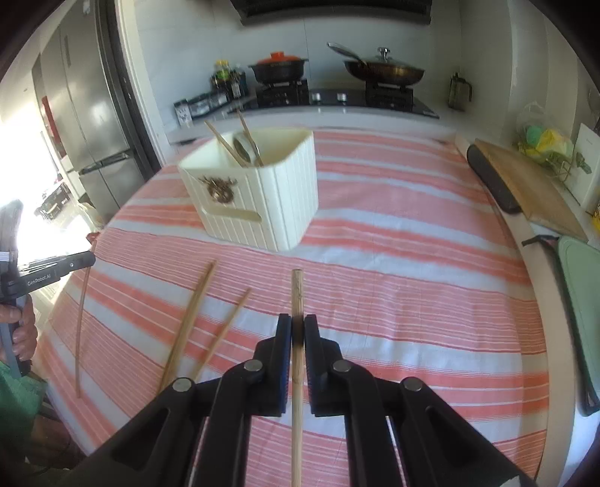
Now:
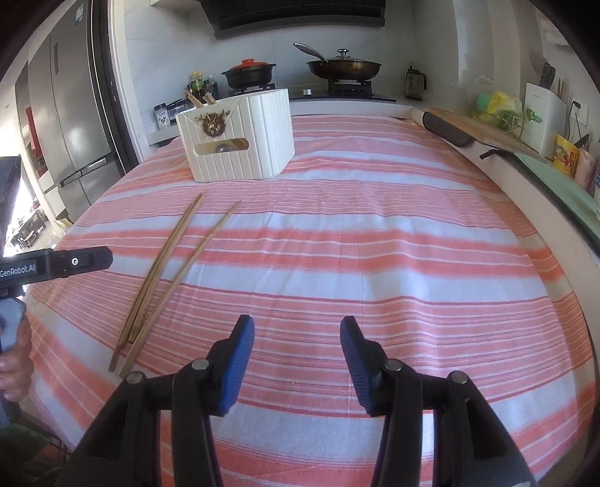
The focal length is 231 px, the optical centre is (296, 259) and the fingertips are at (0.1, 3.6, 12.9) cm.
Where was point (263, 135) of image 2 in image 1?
[277, 209]
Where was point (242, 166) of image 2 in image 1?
[255, 237]
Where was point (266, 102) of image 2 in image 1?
[280, 171]
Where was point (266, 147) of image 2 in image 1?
[281, 221]
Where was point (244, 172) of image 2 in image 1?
[258, 243]
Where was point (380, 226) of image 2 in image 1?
[385, 357]
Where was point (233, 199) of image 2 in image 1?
[245, 283]
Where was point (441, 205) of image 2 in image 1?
[460, 320]
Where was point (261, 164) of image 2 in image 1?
[275, 239]
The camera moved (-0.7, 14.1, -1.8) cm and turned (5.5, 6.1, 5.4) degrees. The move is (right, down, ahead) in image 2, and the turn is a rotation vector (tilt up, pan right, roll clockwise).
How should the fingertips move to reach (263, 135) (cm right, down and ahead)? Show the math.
Match in image 1: (277, 209)
Lens distortion: too large to triangulate
Depth by eye ≈ 27.4 cm
Right of the camera ≈ -4.4 cm
Down from the camera ≈ -16.6 cm
From the fingertips = (right, down, depth) − fingertips = (-4.4, -16.6, 27.4) − (0.1, 3.6, 12.9) = (-4.5, -20.2, 14.5) cm
Is that point where the fingertips would close? no
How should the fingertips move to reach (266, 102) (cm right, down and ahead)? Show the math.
Match in image 1: (280, 171)
Lens distortion: too large to triangulate
Depth by eye ≈ 24.6 cm
Right of the camera ≈ -3.9 cm
Down from the camera ≈ -20.3 cm
From the fingertips = (right, down, depth) − fingertips = (-3.9, -20.3, 24.6) − (0.1, 3.6, 12.9) = (-4.0, -23.9, 11.7) cm
Is that point where the fingertips would close? no
